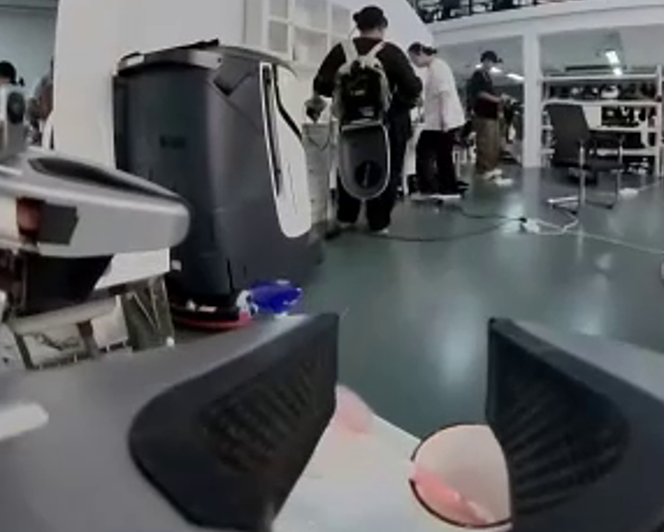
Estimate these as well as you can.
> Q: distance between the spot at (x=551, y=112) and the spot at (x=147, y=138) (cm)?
306.1 cm
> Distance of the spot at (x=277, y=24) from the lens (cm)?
223.6 cm
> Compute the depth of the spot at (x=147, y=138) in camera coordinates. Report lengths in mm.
1220 mm
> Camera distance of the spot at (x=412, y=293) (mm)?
1593 mm
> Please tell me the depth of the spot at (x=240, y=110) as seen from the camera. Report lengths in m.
1.214 m
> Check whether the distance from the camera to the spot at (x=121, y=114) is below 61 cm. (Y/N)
N
